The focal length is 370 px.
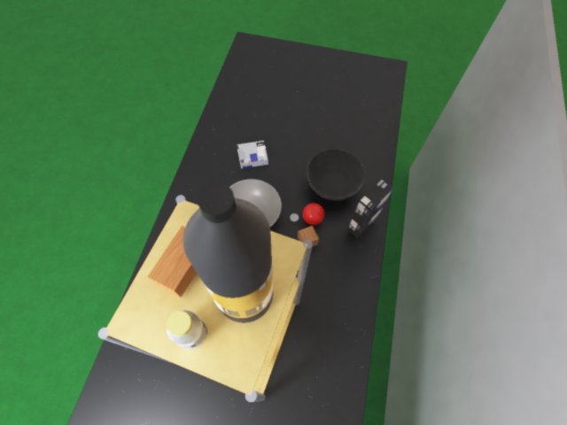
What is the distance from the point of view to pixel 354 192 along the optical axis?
1.104 meters

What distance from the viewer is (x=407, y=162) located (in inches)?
78.94

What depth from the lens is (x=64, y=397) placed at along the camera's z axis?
4.854ft

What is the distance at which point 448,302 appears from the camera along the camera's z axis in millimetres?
1087

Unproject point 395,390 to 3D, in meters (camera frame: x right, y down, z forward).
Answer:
(0.421, 0.667, 1.405)

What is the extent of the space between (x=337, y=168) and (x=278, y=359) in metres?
0.588

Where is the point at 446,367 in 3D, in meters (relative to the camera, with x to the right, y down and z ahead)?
(0.439, 0.417, 1.010)

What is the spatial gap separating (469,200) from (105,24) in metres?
2.495

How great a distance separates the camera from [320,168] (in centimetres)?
116.5

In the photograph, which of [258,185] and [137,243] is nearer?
[258,185]

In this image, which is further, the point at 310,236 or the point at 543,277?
the point at 310,236

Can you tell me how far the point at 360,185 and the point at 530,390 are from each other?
0.634 metres

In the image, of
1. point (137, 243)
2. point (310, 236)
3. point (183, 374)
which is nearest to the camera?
point (183, 374)

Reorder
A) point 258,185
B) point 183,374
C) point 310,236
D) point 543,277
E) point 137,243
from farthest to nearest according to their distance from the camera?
point 137,243, point 258,185, point 310,236, point 183,374, point 543,277

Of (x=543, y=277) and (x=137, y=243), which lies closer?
(x=543, y=277)

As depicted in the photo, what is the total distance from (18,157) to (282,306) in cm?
203.5

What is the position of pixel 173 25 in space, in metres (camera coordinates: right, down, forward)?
(-0.726, -1.233, 2.464)

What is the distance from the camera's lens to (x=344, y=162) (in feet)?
3.815

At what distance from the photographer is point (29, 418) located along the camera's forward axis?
4.746 feet

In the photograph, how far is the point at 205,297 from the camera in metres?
0.580

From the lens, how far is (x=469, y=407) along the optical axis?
84.4 centimetres

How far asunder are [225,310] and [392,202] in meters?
1.538

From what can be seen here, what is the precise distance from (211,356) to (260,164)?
73.4cm
